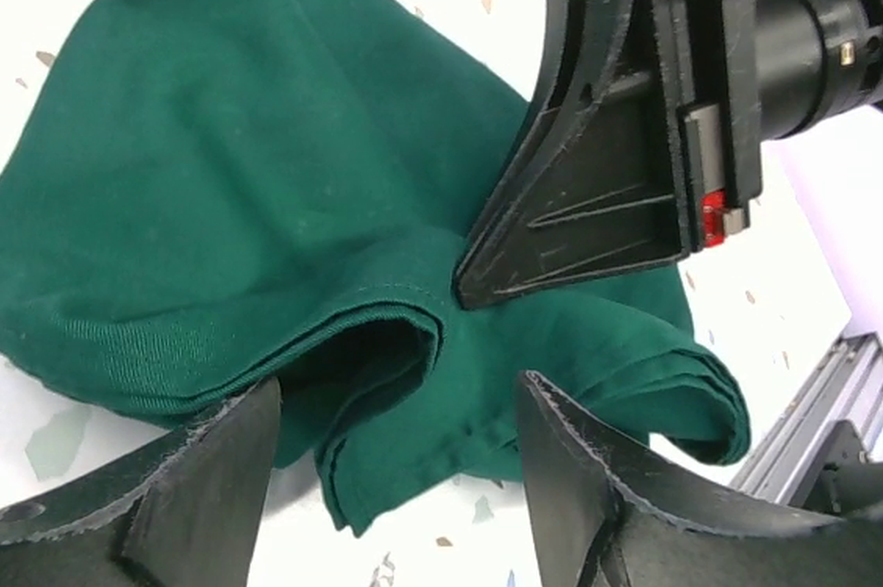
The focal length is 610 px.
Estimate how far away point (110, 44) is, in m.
0.176
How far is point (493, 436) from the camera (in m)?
0.213
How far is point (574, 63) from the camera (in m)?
0.211
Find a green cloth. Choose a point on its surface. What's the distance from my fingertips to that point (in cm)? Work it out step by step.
Where the fingertips would meet: at (398, 382), depth: about 14.8 cm
Green cloth: at (250, 175), depth: about 19.1 cm
Forward = object depth - fingertip depth = 19.1 - 14.8 = 4.3 cm
Right of the fingertips: about -4.9 cm
Down from the fingertips: about -5.8 cm
Distance = sqrt(forward^2 + right^2 + down^2) = sqrt(4.3^2 + (-4.9)^2 + (-5.8)^2) = 8.7 cm
